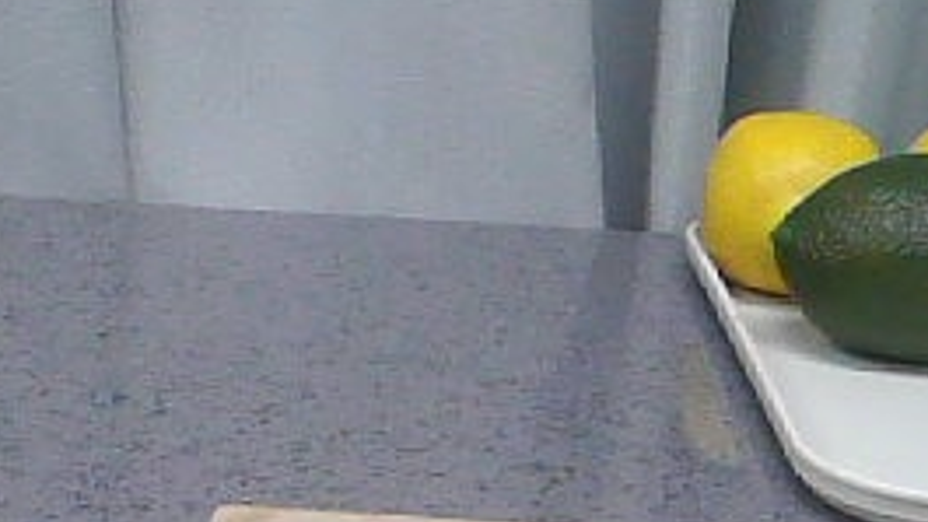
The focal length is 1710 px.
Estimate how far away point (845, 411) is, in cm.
50.1
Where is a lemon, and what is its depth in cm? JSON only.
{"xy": [775, 155], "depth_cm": 57.5}
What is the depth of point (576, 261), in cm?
63.9
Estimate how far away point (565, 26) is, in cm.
65.4
